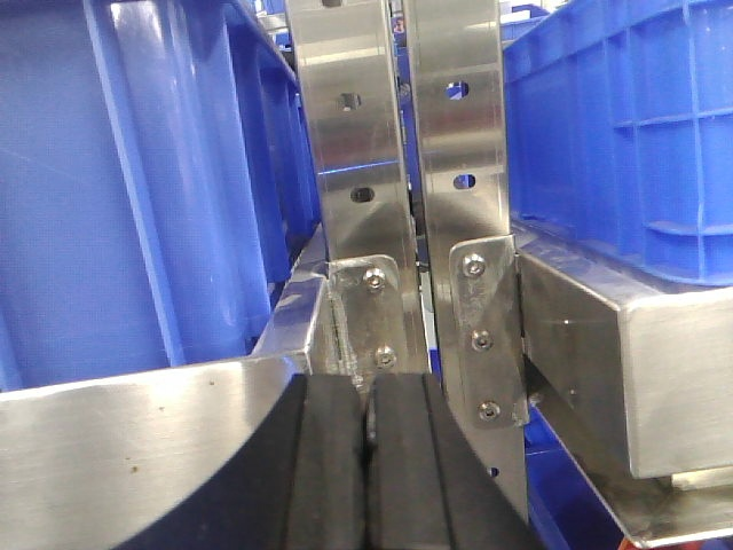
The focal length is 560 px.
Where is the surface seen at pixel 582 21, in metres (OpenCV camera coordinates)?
(0.141, -0.138, 0.335)

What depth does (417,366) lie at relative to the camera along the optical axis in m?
0.34

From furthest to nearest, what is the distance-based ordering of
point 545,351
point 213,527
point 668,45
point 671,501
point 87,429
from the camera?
point 545,351
point 668,45
point 671,501
point 87,429
point 213,527

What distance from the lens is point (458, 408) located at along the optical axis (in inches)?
14.10

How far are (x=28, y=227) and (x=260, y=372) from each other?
10.7cm

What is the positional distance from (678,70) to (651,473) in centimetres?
18.4

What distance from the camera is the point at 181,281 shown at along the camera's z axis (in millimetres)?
224

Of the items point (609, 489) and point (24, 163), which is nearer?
point (24, 163)

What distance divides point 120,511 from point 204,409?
50mm

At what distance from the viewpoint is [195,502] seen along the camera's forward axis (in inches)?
2.82

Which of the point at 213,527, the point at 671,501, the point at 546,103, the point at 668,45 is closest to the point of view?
the point at 213,527

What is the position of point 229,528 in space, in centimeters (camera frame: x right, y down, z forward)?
(-1.4, 3.2, 6.6)

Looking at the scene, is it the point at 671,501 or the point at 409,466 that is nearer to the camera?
the point at 409,466

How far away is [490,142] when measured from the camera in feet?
0.97

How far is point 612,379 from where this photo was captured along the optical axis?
231 mm

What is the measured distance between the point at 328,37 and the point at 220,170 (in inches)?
3.70

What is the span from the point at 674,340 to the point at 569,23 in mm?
223

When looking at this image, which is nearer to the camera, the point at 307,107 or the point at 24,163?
the point at 24,163

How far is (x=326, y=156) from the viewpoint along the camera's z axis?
297 millimetres

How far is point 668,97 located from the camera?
0.895 feet

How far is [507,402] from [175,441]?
22.5cm

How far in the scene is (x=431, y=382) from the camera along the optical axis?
106 millimetres

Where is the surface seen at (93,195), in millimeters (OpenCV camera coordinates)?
(-96, -22, 215)
